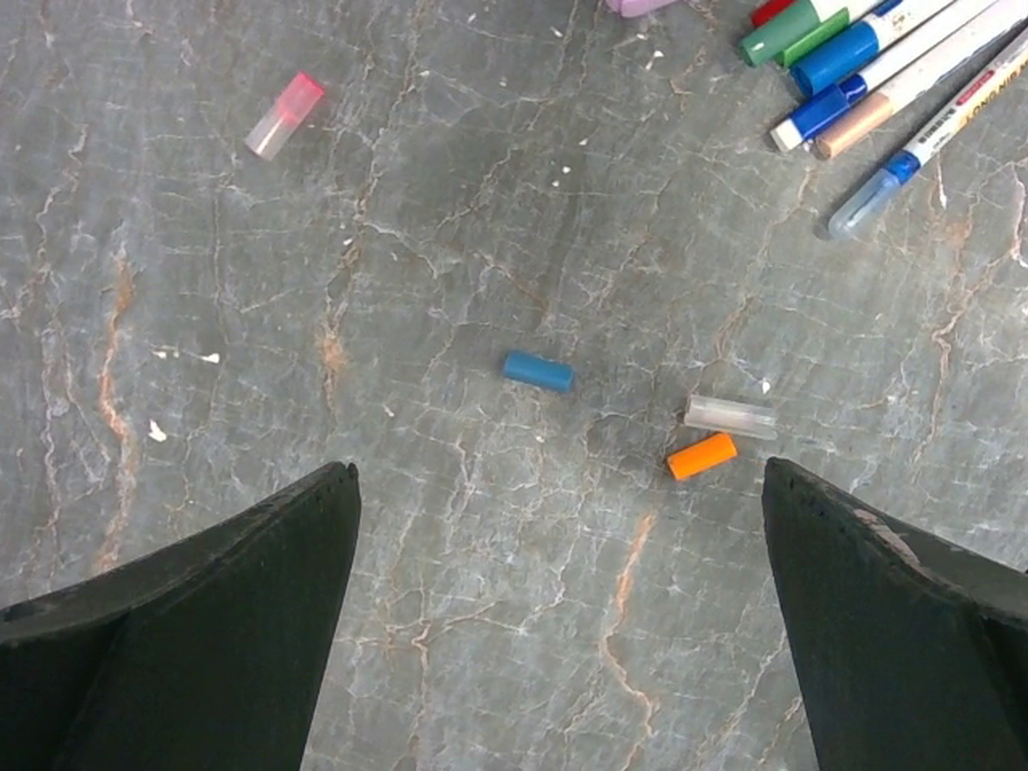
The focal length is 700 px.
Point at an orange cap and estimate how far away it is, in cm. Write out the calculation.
Location: (709, 453)
Opposite edges: (670, 470), (733, 442)
Size in the image = sqrt((733 - 670)**2 + (470 - 442)**2) = 69 px
True size ~ 3.2 cm
Depth = focal length * true size / size in the image = 700 * 3.2 / 69 = 32.5 cm
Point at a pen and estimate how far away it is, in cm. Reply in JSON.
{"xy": [869, 208], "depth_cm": 29.0}
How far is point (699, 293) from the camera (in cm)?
31.1
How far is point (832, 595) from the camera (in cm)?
10.8
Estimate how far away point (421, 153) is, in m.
0.301
